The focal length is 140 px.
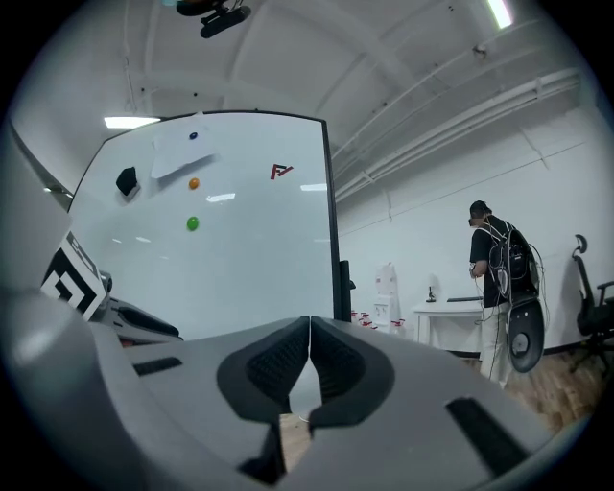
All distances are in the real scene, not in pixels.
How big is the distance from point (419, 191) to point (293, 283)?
103.43 inches

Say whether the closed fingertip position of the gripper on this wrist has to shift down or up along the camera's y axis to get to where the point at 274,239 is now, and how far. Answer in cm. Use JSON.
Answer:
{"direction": "up", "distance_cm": 6.7}

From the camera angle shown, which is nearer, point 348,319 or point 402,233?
point 348,319

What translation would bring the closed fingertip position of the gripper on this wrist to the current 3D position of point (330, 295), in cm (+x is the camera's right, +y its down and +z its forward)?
(5.7, 6.5, 21.8)

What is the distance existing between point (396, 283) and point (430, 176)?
5.926 ft

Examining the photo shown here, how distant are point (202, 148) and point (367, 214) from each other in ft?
9.632

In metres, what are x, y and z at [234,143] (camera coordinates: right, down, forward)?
(-0.233, -0.320, 0.371)

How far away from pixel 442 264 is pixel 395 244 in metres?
0.816

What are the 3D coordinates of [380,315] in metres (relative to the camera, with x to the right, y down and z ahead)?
(1.075, 1.070, 1.936)

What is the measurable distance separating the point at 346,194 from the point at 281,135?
2.618 meters

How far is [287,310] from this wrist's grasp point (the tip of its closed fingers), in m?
0.211

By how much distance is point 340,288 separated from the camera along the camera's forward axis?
33.1 cm

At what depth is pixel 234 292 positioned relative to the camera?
0.911ft

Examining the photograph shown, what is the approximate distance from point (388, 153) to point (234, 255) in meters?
3.064

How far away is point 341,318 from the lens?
31.3 cm

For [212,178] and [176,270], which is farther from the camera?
[212,178]

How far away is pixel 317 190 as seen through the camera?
1.284ft

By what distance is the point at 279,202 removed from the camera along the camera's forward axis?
35.5 centimetres

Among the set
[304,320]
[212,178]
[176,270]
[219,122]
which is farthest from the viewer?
[219,122]

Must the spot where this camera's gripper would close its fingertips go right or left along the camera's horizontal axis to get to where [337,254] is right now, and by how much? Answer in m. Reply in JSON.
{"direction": "right", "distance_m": 0.076}

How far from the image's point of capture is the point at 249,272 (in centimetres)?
29.6

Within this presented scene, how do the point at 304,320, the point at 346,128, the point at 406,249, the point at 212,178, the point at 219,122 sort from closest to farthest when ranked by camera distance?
the point at 304,320, the point at 212,178, the point at 219,122, the point at 406,249, the point at 346,128

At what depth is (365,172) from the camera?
2.170m

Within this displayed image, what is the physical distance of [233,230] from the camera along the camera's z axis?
0.310 metres

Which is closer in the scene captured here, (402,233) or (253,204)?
(253,204)

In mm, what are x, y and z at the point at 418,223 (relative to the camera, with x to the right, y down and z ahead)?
(1700, -330, 1928)

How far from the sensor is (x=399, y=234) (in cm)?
219.9
